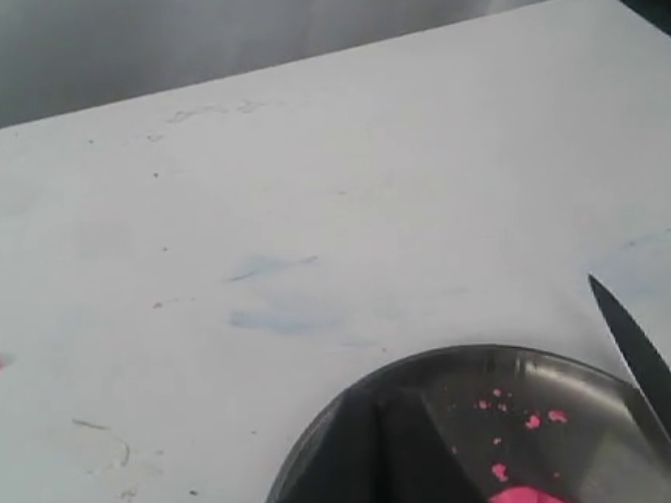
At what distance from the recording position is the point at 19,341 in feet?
1.234

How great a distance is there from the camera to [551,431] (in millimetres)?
388

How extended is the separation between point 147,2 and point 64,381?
11.96 inches

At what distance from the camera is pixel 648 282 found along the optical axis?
48.2 cm

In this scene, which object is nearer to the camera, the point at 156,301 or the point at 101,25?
the point at 156,301

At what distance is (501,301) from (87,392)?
0.767 feet

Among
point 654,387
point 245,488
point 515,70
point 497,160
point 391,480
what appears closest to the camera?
point 391,480

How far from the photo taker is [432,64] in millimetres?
618

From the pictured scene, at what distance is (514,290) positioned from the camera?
18.01 inches

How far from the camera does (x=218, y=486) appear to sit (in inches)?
13.52

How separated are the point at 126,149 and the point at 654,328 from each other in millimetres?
343

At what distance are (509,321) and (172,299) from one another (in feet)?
0.625

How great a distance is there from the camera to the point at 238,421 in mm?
366

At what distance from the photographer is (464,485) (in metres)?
0.087

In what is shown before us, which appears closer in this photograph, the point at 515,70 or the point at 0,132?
the point at 0,132

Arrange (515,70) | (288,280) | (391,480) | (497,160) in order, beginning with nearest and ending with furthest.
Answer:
1. (391,480)
2. (288,280)
3. (497,160)
4. (515,70)

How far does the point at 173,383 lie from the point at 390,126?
0.262 metres

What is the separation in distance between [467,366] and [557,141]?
0.244m

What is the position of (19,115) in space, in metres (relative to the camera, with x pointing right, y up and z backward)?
(-0.226, 0.098, -0.560)

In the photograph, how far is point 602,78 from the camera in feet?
2.142

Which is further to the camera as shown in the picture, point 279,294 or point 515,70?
point 515,70

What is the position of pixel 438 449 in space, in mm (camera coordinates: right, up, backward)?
(13, -25, -95)

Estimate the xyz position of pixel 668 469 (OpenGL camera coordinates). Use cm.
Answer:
(16.8, -11.0, -38.0)
